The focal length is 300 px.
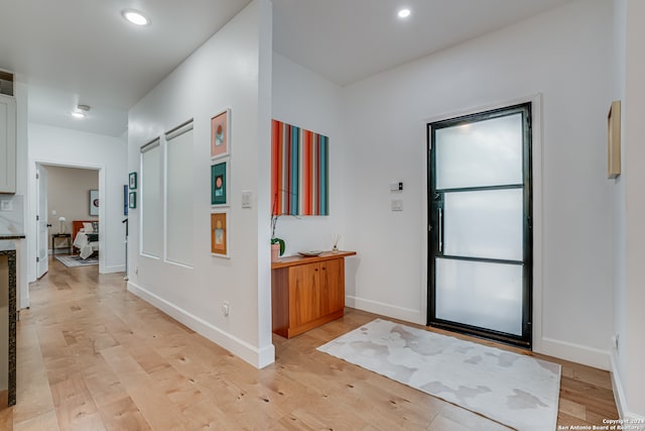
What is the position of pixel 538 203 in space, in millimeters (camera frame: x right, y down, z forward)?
(1775, -99, 2496)

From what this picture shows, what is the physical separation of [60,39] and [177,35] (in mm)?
1109

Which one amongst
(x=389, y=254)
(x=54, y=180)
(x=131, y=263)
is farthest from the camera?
(x=54, y=180)

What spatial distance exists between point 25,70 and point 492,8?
4.79 m

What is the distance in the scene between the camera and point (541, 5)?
7.95ft

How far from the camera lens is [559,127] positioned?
2.42m

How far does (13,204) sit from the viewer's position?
3.67 metres

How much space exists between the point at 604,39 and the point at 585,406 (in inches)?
99.1

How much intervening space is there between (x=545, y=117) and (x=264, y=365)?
2977 mm

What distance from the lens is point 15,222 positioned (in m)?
3.71

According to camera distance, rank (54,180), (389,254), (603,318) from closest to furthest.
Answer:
(603,318) → (389,254) → (54,180)

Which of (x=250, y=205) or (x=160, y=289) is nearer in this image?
(x=250, y=205)

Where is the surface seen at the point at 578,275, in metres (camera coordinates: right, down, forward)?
(1.97, 0.46, 2.33)

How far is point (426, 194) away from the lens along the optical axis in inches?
124

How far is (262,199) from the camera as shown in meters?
2.30

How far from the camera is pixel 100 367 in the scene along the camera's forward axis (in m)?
2.25

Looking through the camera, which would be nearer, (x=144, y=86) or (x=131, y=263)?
(x=144, y=86)

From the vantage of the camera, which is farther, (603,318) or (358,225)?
(358,225)

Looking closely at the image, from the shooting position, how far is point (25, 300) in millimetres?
3703

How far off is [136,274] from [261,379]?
315 cm

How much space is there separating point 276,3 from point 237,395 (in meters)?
2.85

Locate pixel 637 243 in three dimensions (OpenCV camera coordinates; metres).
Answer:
(1.57, 0.14, 1.52)

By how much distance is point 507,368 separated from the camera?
222cm
